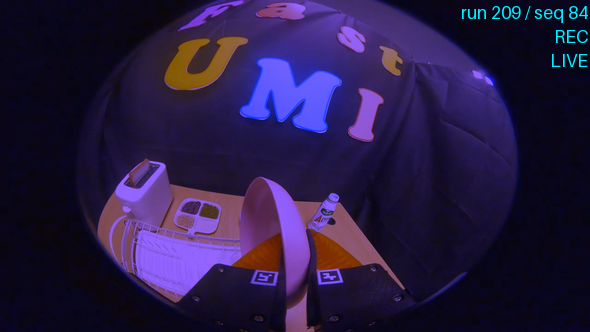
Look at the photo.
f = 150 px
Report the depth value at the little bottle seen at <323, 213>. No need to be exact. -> About 49 cm.
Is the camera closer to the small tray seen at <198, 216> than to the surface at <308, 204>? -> Yes.
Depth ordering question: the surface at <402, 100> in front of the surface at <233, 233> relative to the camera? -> No.
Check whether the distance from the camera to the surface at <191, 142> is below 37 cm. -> No.
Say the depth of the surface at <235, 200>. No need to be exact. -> About 59 cm.
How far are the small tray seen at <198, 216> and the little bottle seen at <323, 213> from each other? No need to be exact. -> About 43 cm.
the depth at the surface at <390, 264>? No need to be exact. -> About 62 cm.
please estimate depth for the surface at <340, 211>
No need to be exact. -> About 75 cm.
